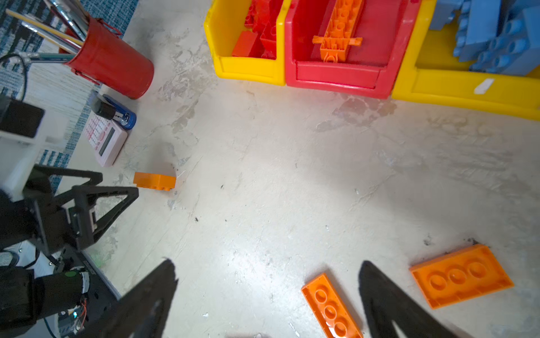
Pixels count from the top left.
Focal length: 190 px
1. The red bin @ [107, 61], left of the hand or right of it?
left
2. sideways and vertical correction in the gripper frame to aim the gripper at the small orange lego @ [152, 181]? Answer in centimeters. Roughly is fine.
19 cm left; 7 cm down
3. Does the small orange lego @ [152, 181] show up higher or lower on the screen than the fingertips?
higher
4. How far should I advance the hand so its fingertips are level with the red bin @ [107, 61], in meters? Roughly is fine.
about 0.32 m
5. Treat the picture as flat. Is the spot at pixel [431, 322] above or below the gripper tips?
below
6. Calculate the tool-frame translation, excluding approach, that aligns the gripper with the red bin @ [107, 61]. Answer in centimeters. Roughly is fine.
29 cm left; 9 cm up
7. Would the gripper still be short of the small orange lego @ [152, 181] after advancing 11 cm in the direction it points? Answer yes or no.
yes
